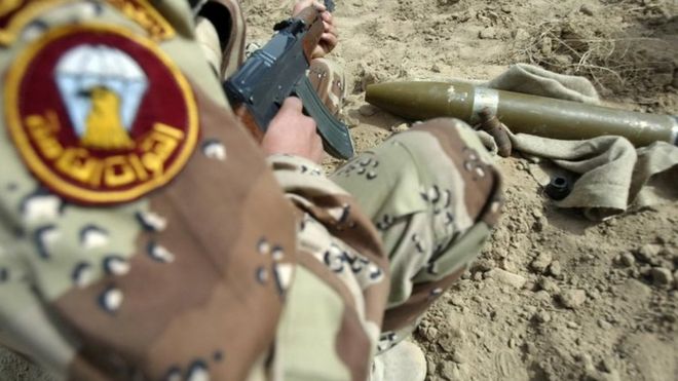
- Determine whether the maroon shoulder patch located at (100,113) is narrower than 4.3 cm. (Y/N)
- N
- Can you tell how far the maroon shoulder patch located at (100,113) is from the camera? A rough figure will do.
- Around 34 cm.
